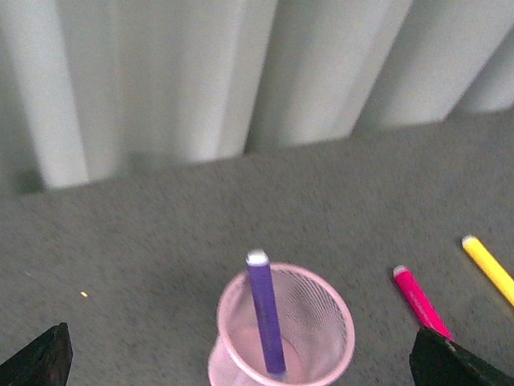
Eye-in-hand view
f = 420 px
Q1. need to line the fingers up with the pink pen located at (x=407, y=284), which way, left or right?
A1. Right

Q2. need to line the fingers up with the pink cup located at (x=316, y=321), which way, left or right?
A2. Right

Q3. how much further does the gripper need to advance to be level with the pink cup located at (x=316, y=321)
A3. 17.0 cm

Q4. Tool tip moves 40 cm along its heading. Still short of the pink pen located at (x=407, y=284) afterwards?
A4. No

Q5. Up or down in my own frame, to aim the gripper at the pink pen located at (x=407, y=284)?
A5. Down

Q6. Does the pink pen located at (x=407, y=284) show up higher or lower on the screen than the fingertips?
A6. Higher

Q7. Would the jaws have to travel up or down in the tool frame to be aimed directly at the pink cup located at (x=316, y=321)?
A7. Down

